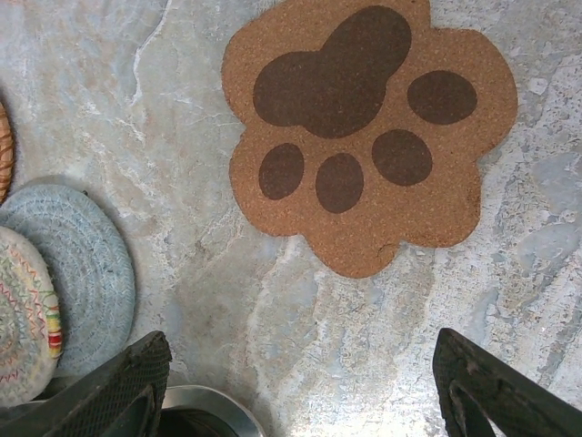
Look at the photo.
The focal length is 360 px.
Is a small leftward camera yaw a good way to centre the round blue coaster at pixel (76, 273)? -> Yes
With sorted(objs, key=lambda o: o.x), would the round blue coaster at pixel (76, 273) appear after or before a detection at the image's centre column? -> Before
